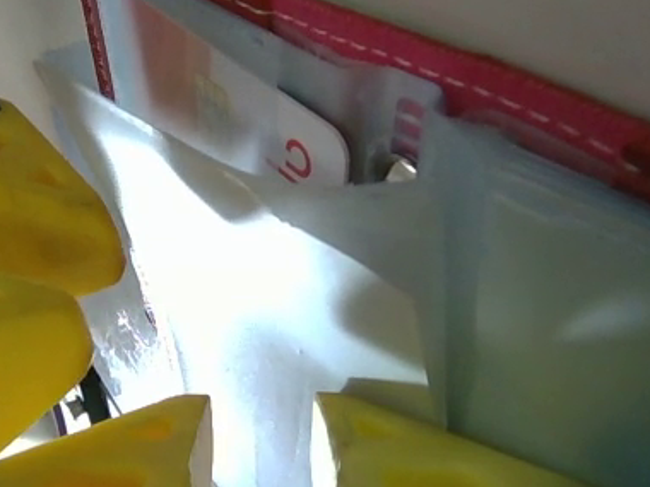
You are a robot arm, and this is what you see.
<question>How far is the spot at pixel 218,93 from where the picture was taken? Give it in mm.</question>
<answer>About 90 mm</answer>
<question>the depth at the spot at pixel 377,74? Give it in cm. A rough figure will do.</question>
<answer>About 7 cm</answer>
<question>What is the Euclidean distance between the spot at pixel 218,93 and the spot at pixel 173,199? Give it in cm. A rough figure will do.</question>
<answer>About 3 cm</answer>
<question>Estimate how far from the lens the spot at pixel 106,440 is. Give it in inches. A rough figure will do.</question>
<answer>About 3 in</answer>
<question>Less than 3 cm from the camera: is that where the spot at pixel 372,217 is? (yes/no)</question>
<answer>No</answer>
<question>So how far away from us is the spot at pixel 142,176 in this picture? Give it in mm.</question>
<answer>About 119 mm</answer>
